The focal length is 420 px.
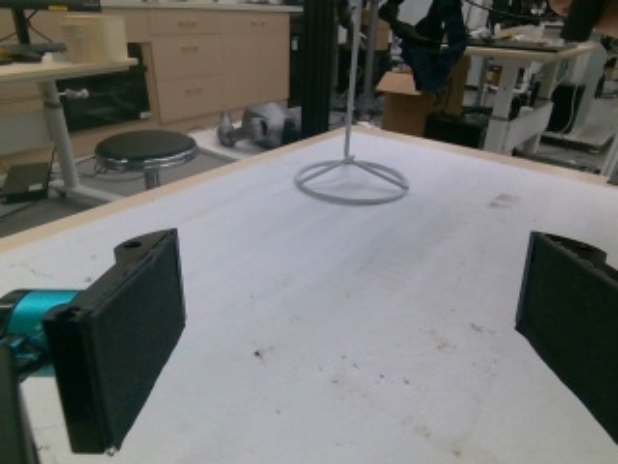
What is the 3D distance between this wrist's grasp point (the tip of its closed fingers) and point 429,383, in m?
0.16

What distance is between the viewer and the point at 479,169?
1.878 feet

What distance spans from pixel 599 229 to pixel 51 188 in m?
2.19

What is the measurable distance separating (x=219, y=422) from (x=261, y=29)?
339.4 centimetres

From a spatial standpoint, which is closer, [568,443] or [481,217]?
[568,443]

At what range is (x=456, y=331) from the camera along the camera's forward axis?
0.28 m

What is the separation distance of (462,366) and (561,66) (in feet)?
10.39

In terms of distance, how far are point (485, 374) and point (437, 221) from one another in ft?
0.67

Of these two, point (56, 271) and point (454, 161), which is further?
point (454, 161)

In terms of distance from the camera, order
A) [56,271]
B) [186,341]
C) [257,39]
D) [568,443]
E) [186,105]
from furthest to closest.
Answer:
[257,39] → [186,105] → [56,271] → [186,341] → [568,443]

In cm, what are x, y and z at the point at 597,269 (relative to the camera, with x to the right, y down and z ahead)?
(5.1, 0.7, 7.4)

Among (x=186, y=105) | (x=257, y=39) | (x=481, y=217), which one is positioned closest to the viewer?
(x=481, y=217)

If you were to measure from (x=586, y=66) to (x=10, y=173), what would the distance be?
11.899ft

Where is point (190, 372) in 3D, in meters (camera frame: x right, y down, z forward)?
(-0.069, 0.081, 0.242)

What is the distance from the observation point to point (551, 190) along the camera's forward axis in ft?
1.69

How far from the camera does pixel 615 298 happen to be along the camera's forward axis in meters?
0.07

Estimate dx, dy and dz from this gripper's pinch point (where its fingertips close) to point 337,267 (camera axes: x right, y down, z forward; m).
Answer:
(0.013, 0.022, 0.230)

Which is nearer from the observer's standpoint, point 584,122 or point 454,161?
point 454,161

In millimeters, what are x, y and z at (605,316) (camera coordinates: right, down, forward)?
(50, 14, 70)

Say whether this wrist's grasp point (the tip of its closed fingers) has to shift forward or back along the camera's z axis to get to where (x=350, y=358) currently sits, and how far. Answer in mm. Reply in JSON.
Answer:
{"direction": "forward", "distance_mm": 141}

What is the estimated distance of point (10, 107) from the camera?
2.00m

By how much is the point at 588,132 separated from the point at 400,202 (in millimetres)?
3385

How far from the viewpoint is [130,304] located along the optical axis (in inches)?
2.83

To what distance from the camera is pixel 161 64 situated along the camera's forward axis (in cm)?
268.8

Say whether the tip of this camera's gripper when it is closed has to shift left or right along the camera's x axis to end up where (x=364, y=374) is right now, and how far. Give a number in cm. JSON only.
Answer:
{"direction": "right", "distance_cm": 2.2}

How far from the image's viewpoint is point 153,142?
1389 mm

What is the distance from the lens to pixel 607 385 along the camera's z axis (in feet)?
0.23
